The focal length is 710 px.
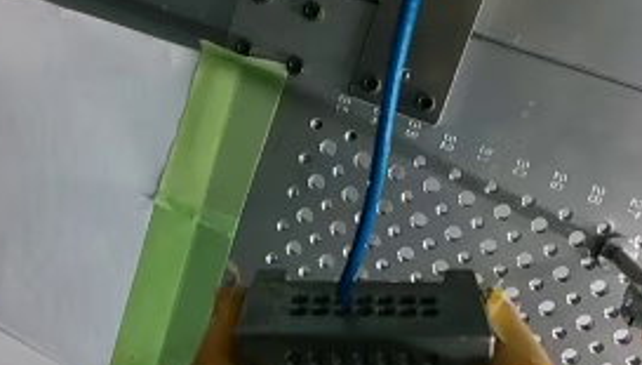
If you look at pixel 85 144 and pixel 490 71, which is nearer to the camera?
pixel 490 71

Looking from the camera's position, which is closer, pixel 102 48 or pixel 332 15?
pixel 332 15

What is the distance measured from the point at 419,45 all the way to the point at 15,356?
0.309 m

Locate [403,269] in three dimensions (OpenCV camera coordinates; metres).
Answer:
(0.045, 0.048, 0.385)

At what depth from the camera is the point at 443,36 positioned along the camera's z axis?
0.364m

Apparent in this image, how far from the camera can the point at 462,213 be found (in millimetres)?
374

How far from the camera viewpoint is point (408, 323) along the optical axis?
116mm

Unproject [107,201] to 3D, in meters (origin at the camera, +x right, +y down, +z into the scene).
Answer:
(-0.125, 0.011, 0.420)

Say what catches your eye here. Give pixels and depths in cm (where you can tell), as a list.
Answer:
- perforated metal table [605, 62]: 35.2 cm
- thin blue cable [386, 123]
- dark grey rectangular connector [365, 314]: 11.9 cm
- dark bolted plate [455, 22]: 36.3 cm

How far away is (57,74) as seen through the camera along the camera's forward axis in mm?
420

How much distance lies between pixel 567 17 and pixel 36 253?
0.330 metres

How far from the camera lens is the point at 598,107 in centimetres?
35.4

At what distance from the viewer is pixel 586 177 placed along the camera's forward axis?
0.359 m

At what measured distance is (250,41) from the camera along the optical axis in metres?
0.390

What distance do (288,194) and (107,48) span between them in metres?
0.132

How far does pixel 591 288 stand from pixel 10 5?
361 millimetres

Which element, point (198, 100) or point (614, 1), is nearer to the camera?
point (614, 1)

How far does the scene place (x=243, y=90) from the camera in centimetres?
39.4
